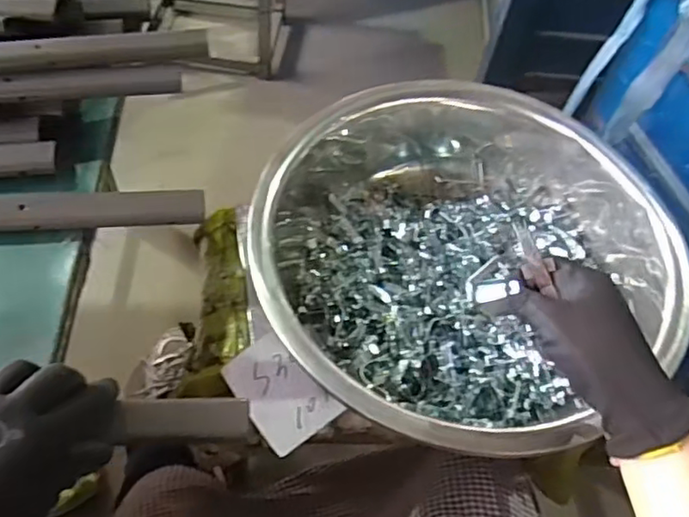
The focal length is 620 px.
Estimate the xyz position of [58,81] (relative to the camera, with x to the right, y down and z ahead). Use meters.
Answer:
(-0.240, -0.148, 0.516)

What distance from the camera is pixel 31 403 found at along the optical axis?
0.36 metres

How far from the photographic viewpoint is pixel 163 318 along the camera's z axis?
133.2 cm

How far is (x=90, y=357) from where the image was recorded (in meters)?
1.24

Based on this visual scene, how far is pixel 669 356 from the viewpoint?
52.1 centimetres

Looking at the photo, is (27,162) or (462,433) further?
(27,162)

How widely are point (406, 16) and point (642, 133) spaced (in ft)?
4.08

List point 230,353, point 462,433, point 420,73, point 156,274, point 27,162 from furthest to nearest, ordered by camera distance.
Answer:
1. point 420,73
2. point 156,274
3. point 230,353
4. point 27,162
5. point 462,433

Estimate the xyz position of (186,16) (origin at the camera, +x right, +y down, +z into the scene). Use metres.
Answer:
(-0.446, -0.679, 1.737)

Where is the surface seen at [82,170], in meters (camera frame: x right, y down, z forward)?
(-0.222, -0.074, 0.519)

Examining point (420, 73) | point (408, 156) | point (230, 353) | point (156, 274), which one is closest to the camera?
point (230, 353)

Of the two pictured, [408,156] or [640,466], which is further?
[408,156]

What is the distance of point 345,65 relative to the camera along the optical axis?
166.6cm

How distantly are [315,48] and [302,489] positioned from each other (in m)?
1.27

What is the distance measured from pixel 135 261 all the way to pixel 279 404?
84.7 cm

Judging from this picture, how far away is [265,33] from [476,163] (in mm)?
1006

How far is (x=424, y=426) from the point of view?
44.7cm

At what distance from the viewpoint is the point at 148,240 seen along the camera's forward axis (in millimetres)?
1318

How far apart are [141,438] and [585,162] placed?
0.49m

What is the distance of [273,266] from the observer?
521 mm

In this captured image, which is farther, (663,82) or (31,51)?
(663,82)

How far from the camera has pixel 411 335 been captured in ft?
1.86

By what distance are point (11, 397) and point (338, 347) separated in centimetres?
27.9
